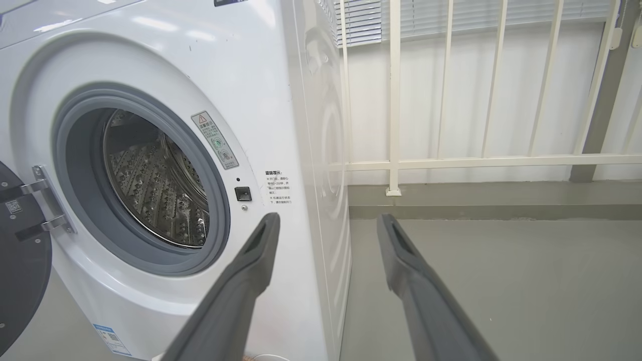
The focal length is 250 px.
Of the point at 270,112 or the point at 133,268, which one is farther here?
the point at 133,268

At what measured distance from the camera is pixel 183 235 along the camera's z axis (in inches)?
26.41

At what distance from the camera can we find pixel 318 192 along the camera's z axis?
0.361 m

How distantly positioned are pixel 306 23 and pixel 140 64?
0.210 metres

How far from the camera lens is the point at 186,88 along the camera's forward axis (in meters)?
0.297

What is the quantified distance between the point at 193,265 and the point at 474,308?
698 mm

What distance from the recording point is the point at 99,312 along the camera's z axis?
531mm

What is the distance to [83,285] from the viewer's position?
498 millimetres

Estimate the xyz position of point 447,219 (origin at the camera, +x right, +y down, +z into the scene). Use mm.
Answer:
(568, 76, 1090)

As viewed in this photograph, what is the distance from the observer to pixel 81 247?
475mm

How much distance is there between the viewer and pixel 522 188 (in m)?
1.125

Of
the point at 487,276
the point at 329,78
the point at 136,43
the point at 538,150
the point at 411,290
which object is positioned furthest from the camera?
the point at 538,150

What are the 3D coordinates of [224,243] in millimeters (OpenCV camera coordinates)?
(-151, 67, 393)

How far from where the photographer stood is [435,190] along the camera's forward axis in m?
1.228

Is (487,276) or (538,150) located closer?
(487,276)

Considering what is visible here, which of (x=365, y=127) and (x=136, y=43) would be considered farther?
(x=365, y=127)

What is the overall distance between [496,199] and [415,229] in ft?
1.249

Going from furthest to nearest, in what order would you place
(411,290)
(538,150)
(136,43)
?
(538,150) > (136,43) > (411,290)

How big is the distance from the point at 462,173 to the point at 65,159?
4.649ft

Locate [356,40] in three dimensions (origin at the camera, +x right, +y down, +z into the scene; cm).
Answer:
(15.6, -69.0, 103.7)

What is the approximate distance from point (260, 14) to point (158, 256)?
45.0 centimetres

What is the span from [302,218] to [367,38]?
1.025 m

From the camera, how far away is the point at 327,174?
434 millimetres
